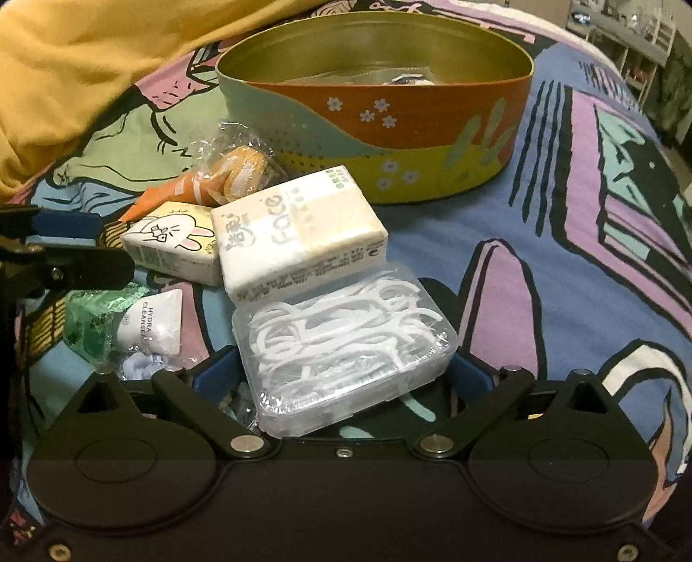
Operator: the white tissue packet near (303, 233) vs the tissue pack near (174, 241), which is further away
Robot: the tissue pack
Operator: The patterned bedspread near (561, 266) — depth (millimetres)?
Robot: 171 mm
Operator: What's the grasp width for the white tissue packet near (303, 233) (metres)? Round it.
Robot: 0.07 m
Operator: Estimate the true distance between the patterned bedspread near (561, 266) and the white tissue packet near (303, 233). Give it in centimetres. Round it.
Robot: 16 cm
